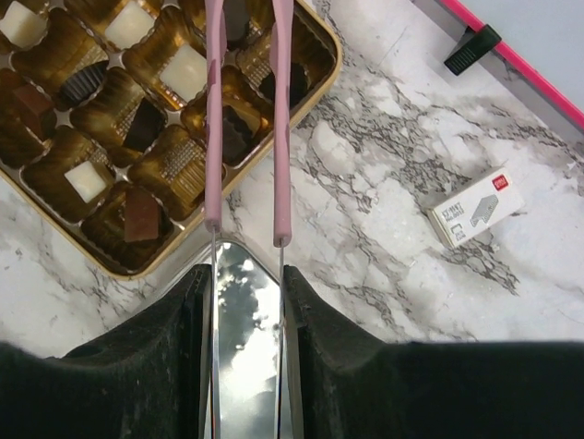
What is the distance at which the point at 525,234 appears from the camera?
0.292 metres

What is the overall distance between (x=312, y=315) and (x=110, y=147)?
18.2 centimetres

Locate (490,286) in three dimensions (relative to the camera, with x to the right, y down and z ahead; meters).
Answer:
(0.141, 0.048, 0.295)

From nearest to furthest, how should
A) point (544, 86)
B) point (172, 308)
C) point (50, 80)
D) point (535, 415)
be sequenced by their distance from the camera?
1. point (535, 415)
2. point (172, 308)
3. point (50, 80)
4. point (544, 86)

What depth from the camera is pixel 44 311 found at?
0.898 feet

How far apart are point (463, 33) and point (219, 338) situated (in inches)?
10.46

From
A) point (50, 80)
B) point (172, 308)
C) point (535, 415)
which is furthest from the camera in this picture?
point (50, 80)

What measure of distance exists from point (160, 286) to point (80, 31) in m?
0.168

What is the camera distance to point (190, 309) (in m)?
0.097

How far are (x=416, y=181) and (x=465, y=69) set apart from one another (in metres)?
0.075

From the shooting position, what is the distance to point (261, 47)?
9.29 inches

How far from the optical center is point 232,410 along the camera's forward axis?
0.289m

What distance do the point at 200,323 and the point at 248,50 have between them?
0.587 ft

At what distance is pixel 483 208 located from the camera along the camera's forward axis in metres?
0.271

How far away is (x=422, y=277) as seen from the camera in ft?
0.952

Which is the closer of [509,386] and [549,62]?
[509,386]

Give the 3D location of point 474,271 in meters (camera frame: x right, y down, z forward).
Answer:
(0.129, 0.037, 0.293)

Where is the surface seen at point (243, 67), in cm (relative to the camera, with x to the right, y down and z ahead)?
(-2.9, -8.9, 23.2)

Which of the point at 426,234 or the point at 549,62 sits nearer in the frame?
the point at 549,62

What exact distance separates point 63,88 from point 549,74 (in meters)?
0.288

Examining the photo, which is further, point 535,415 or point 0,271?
point 0,271

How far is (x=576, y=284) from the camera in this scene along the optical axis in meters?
0.299

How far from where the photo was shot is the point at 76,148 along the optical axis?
0.230 meters
